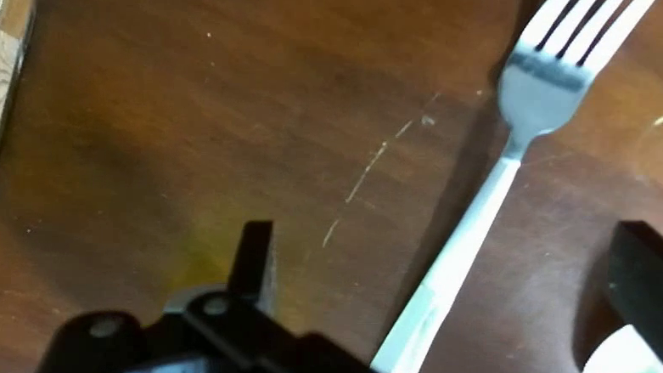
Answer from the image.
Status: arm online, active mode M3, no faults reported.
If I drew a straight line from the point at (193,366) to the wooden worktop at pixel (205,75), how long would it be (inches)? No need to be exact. About 5 inches.
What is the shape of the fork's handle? Long, straight and slender
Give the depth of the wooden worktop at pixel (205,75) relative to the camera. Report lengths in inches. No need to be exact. About 8 inches.
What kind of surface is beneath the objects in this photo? It is a brown, glossy wooden surface with some scratches.
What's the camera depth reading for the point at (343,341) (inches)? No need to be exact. About 10 inches.
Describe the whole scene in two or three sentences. A silvery fork lies diagonally on a scratched brown wooden surface, with its tines toward the top right. Dark gripper parts show at the bottom left and the right edge. A white object is partly visible in the bottom right corner.
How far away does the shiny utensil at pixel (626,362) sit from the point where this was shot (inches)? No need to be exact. About 9 inches.
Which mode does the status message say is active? The active mode is M3.
